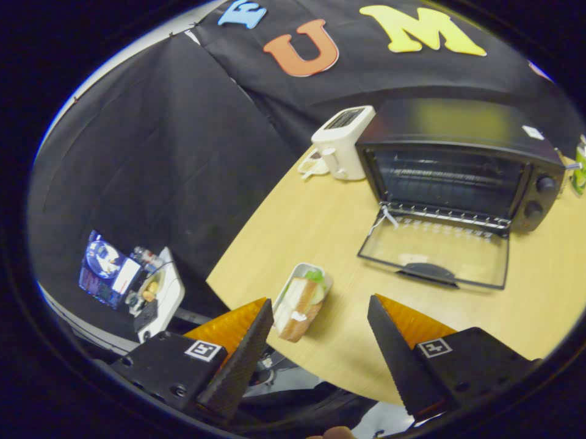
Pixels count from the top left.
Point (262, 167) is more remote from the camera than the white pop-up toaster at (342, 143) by 604 mm.
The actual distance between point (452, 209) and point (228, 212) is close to 991 mm.
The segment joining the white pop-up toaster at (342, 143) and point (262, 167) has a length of 672 mm.
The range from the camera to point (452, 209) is 270 mm.
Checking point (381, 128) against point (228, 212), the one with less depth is point (381, 128).
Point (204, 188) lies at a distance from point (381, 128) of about 887 mm.
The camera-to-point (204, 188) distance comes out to 922 mm.
